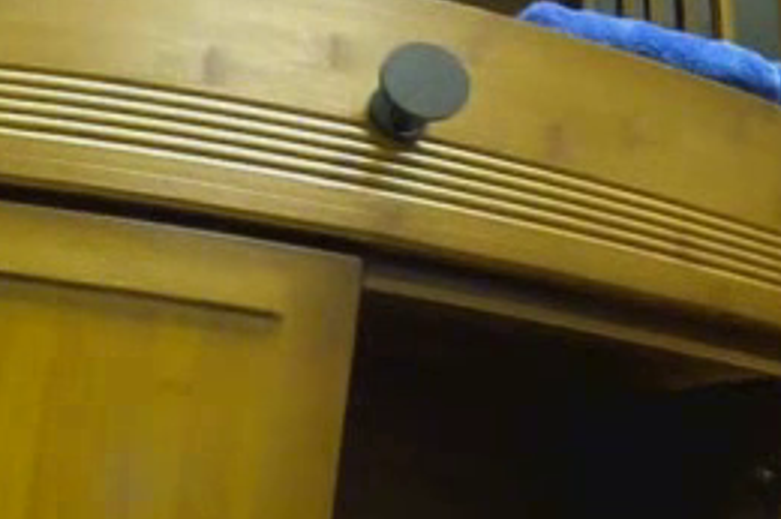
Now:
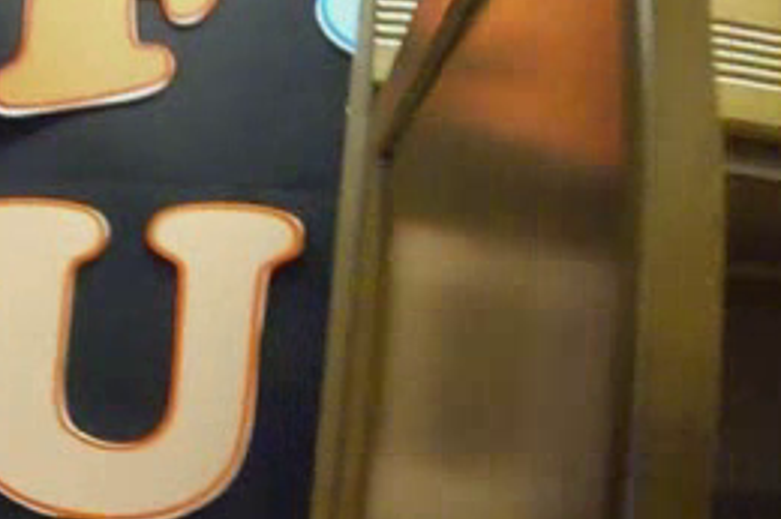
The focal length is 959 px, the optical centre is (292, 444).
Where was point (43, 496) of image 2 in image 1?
out of view
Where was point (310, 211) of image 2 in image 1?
out of view
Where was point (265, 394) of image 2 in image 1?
out of view
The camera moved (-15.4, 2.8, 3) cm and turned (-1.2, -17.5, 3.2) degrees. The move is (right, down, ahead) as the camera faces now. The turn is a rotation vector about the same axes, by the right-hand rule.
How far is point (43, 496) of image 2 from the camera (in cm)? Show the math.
Same point in image 1: out of view, so can't triangulate
Depth ~ 81.2 cm
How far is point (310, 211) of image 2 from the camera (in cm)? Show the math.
Same point in image 1: out of view, so can't triangulate
Depth ~ 77.3 cm
